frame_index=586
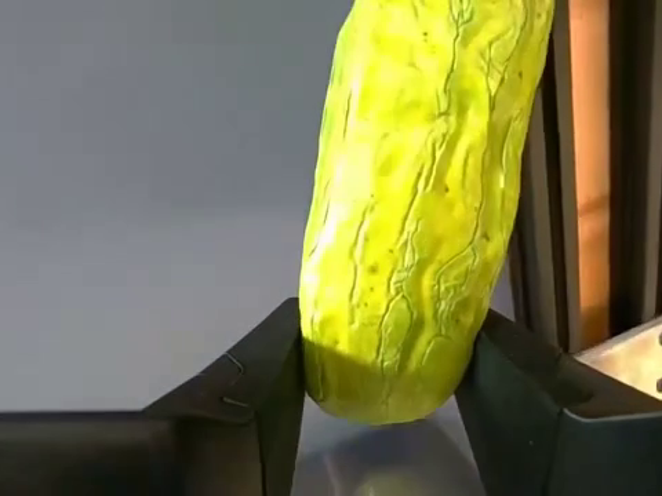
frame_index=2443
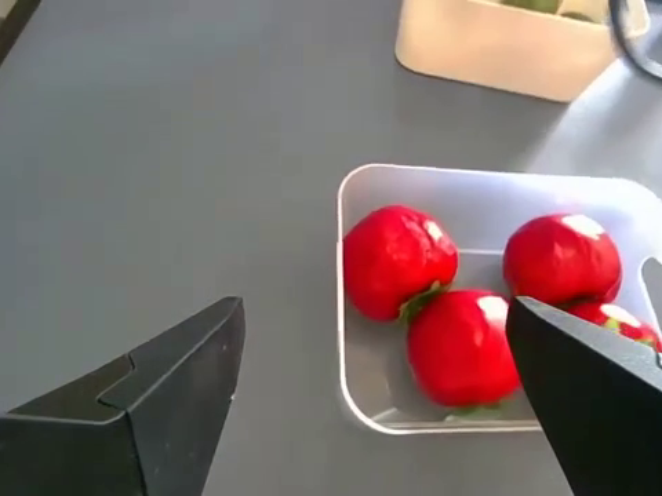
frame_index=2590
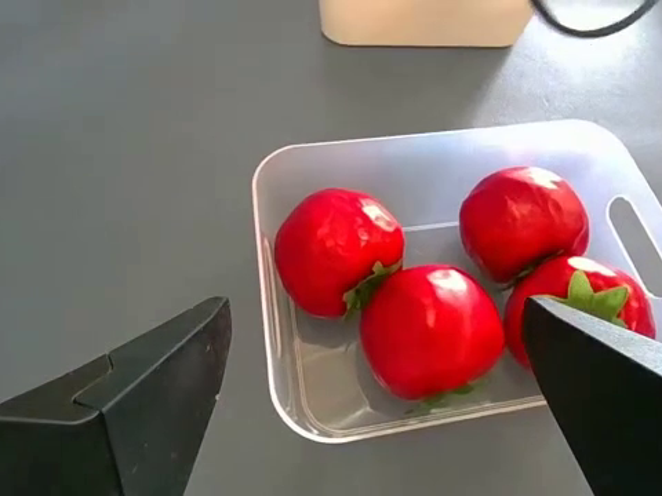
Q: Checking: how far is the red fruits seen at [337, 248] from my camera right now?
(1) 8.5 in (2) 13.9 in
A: (1) 8.5 in
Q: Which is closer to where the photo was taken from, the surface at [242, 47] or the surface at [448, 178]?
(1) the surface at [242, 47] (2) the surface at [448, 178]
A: (2) the surface at [448, 178]
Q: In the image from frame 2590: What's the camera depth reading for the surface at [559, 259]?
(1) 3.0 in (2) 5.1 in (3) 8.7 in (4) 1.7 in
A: (3) 8.7 in
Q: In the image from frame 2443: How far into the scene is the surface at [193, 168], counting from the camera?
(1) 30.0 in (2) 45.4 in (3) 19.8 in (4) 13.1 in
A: (4) 13.1 in
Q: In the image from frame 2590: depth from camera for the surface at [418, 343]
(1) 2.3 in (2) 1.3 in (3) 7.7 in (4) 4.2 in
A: (3) 7.7 in
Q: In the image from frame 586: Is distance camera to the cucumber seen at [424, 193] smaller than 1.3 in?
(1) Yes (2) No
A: (2) No
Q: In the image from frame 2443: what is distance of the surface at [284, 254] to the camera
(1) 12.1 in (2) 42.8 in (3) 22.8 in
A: (1) 12.1 in
